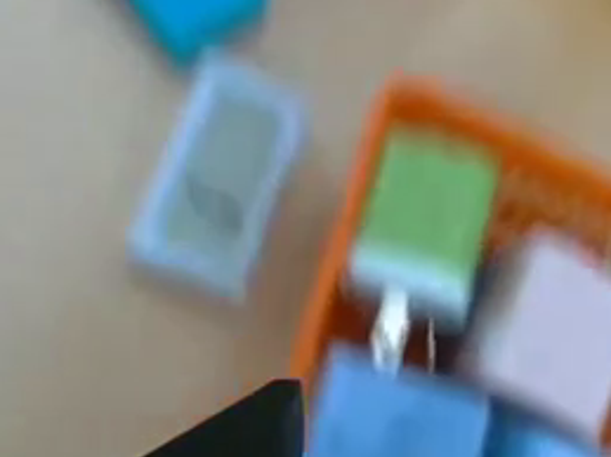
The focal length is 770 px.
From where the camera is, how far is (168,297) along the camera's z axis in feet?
0.749

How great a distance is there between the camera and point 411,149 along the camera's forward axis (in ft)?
0.619

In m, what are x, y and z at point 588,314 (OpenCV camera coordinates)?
(0.077, 0.023, 0.199)

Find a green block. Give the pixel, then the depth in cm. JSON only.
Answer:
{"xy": [425, 210], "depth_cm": 18.4}

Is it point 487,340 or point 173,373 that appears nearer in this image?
point 487,340

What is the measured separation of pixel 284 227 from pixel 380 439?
0.085 meters

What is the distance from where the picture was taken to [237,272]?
0.724 feet

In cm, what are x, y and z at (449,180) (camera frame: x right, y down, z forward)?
(3.6, -1.2, 18.6)

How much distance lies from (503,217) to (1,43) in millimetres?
153

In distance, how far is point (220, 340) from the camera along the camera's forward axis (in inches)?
9.02

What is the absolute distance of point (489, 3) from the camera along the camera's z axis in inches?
11.13

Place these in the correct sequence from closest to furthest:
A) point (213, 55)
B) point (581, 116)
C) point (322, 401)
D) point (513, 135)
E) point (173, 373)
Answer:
point (322, 401) < point (513, 135) < point (173, 373) < point (213, 55) < point (581, 116)

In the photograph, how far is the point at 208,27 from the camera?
0.237 metres

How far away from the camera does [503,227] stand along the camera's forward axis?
227 mm

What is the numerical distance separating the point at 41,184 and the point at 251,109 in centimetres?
6.3

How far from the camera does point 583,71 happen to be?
288 mm

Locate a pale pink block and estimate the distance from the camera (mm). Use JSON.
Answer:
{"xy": [562, 328], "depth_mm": 197}

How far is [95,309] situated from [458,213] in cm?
10.6

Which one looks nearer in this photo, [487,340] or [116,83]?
[487,340]
